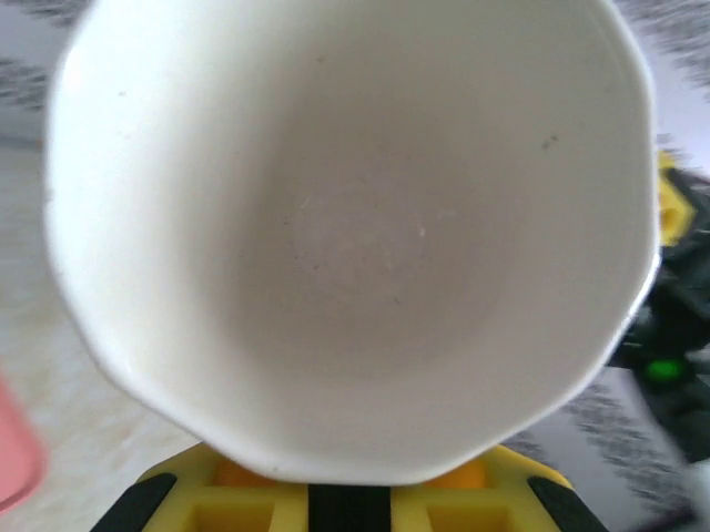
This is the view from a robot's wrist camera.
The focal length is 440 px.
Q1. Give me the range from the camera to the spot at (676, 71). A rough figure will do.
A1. ~41 centimetres

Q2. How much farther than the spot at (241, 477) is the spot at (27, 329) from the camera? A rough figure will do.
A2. ~37 centimetres

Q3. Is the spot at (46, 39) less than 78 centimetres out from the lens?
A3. yes

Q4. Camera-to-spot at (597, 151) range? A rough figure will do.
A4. ~7 centimetres

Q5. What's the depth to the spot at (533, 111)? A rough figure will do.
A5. ~8 centimetres

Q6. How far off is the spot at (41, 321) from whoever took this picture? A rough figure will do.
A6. ~46 centimetres

